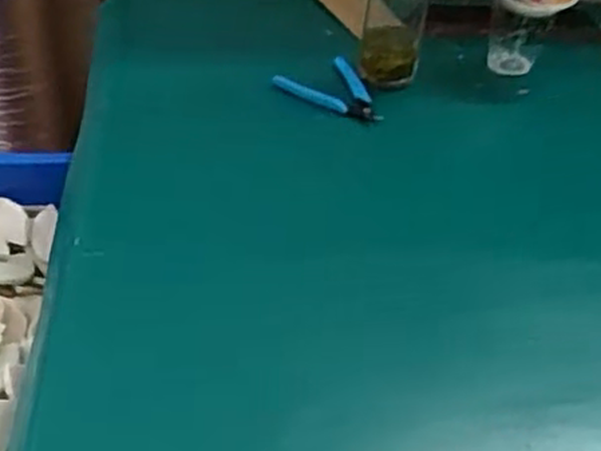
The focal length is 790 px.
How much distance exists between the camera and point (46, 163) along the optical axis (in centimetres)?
82.5

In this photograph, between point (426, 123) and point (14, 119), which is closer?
point (426, 123)

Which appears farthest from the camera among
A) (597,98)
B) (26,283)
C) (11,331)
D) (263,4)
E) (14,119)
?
(14,119)

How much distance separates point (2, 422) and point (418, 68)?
551mm

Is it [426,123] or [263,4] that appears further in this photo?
[263,4]

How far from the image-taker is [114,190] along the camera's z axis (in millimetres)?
816

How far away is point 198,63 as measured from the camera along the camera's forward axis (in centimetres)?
88.2

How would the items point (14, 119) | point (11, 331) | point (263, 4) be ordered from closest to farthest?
point (11, 331), point (263, 4), point (14, 119)

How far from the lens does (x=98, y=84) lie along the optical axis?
855 millimetres

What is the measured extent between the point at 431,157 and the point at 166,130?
27.8cm

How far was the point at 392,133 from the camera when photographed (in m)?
0.814

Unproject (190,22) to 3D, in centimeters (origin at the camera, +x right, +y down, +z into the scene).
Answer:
(-13.9, -25.8, 98.5)

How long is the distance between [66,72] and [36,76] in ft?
0.166

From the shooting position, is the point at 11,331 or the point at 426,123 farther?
the point at 426,123

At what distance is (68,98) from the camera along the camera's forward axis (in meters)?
1.312

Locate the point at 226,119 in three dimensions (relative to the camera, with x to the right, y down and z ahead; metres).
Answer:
(-0.078, -0.113, 0.833)

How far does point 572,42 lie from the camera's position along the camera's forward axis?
96.0 centimetres

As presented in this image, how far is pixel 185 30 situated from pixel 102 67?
0.467 ft

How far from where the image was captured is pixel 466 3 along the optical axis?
1.040 m

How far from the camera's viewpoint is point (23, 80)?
4.126ft

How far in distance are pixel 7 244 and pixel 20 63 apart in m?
0.529

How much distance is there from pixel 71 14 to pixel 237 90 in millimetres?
556

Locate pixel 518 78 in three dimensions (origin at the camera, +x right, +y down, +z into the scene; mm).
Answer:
(248, -168, 910)
